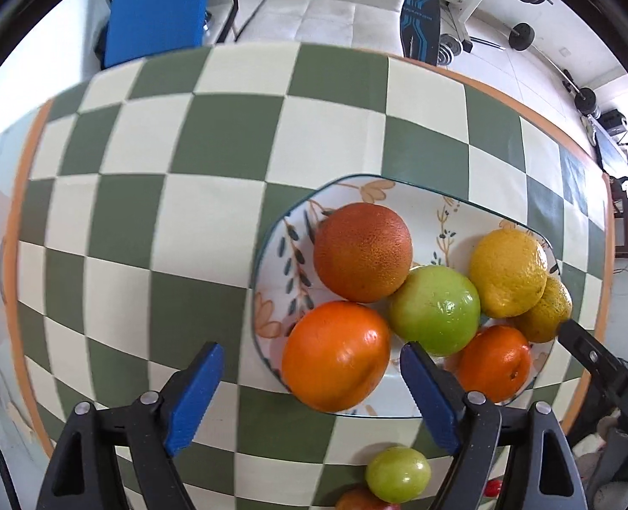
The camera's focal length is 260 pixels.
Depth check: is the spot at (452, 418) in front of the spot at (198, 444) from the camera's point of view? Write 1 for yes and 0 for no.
1
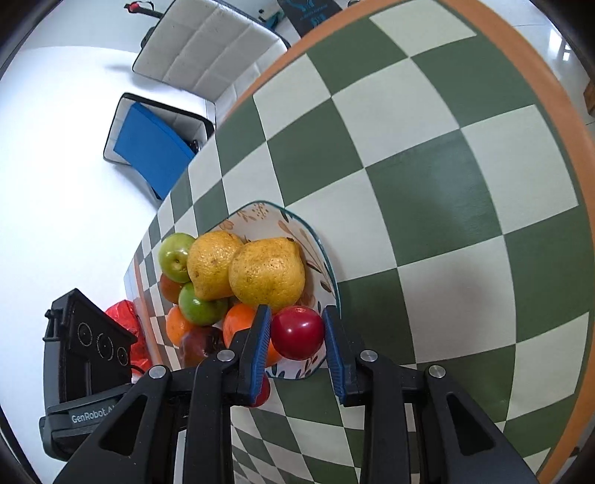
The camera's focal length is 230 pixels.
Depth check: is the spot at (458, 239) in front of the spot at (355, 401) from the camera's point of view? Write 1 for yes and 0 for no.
0
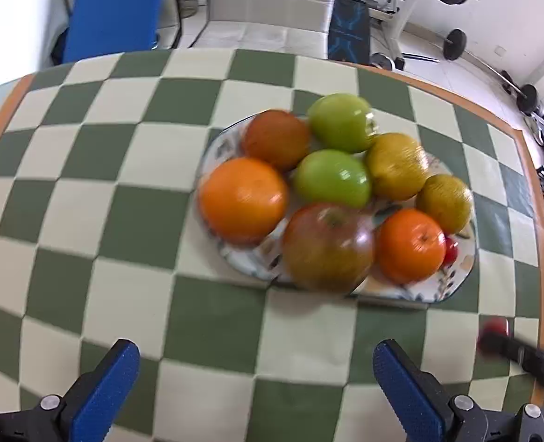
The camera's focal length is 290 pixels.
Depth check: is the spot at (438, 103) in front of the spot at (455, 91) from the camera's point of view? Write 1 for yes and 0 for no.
1
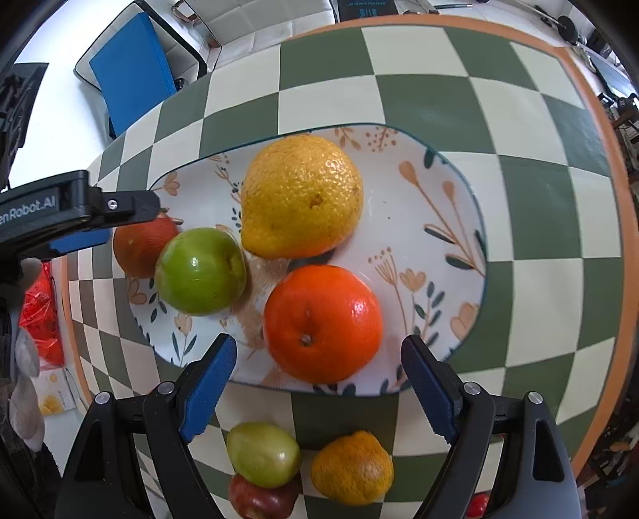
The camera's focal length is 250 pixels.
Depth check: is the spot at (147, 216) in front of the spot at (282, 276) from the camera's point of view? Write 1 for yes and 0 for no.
1
